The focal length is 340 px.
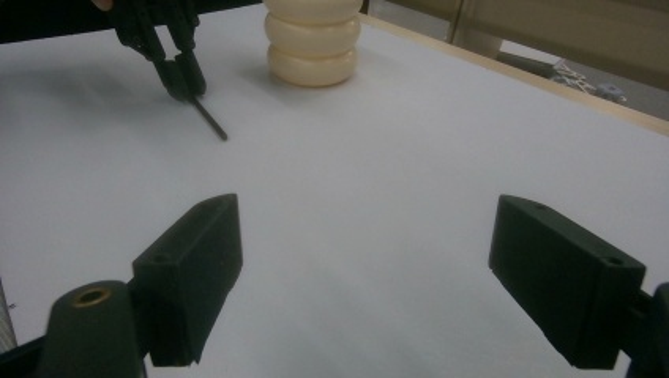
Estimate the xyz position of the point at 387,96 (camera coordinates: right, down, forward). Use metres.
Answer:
(0.057, -0.099, 0.367)

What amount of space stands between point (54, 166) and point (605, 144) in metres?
0.48

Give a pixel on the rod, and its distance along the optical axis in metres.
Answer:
(210, 118), 0.315 metres

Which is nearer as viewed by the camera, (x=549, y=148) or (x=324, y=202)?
(x=324, y=202)

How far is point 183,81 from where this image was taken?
328 mm

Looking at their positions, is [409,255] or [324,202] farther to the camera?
[324,202]

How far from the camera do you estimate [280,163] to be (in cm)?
27.8

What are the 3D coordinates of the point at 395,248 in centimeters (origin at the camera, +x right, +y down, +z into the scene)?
(4.0, 3.8, 22.2)

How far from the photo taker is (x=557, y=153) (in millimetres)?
307

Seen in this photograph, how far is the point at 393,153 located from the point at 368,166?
30 mm

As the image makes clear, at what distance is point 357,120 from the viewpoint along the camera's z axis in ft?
1.08

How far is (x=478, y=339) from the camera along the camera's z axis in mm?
181

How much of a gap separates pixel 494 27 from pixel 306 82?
1329 mm

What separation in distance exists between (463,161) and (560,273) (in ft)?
0.74

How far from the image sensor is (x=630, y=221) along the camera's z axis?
249mm

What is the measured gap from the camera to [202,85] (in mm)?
340

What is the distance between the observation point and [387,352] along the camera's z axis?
0.570ft
